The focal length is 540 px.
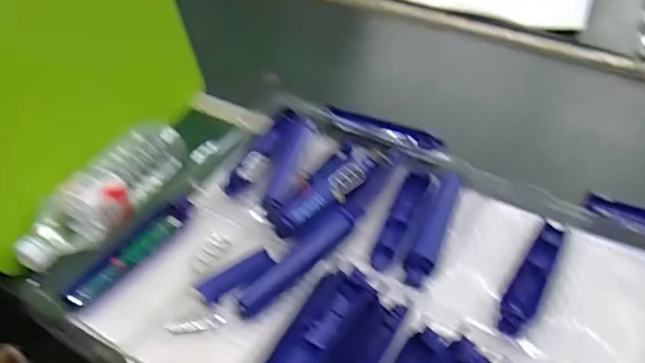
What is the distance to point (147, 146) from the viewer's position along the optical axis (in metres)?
0.66

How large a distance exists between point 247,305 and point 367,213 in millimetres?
182

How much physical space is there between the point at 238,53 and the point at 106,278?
0.62 metres

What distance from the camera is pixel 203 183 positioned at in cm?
65.7

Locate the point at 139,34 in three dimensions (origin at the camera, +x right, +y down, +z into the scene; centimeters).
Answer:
(-24.3, -19.5, 71.1)

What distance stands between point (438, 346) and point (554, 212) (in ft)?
0.82

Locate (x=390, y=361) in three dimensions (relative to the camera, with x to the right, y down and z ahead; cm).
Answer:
(6.1, 16.3, 48.5)

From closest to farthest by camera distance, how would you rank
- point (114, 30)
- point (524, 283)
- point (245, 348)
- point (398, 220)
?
1. point (245, 348)
2. point (524, 283)
3. point (398, 220)
4. point (114, 30)

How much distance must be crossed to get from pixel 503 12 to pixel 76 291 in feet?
3.07

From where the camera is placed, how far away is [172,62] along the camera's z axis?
0.76 m

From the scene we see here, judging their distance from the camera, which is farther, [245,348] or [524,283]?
[524,283]

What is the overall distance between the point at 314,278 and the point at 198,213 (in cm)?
16.7

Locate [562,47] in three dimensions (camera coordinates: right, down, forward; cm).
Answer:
(41.4, -23.0, 92.2)

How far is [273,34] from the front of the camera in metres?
1.02

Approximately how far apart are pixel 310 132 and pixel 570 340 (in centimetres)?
39.5

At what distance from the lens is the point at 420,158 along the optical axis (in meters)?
0.69

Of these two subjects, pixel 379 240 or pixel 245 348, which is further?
pixel 379 240

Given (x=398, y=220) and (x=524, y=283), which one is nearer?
(x=524, y=283)

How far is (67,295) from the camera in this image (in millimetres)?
525

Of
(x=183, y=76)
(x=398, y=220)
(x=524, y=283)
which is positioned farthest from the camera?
(x=183, y=76)

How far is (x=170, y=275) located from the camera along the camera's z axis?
564mm

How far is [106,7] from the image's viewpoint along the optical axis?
66.7 centimetres

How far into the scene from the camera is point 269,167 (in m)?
0.68
